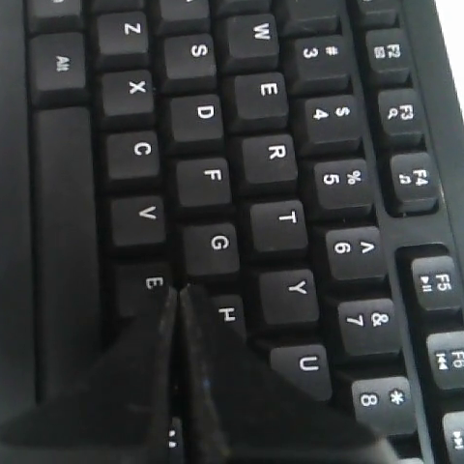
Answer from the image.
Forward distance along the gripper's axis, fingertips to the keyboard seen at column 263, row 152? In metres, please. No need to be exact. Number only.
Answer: 0.03
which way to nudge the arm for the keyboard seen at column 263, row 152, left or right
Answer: right
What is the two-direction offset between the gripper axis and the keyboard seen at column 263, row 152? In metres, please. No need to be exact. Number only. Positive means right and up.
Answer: [0.02, 0.04]
